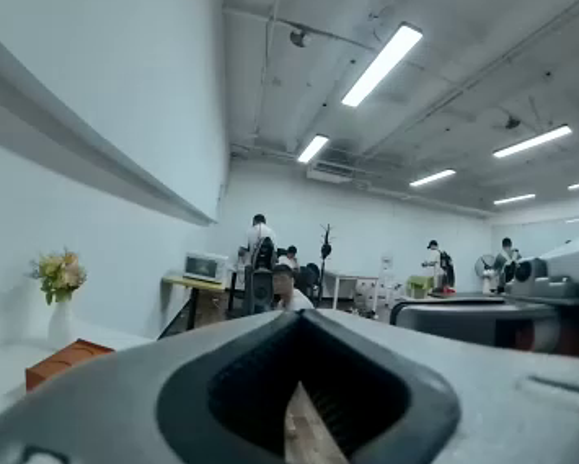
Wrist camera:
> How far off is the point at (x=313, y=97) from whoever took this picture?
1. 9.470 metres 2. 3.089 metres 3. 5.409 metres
2.
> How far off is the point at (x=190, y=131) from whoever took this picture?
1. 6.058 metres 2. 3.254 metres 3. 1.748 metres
3.
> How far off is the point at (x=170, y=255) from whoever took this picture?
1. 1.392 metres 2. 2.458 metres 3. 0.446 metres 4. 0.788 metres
2.
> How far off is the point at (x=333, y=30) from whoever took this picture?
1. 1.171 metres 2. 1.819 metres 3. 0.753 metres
2.
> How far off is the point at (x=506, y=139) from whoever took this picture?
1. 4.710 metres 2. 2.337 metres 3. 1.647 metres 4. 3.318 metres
4.
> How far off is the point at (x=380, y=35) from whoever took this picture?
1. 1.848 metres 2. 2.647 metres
1.
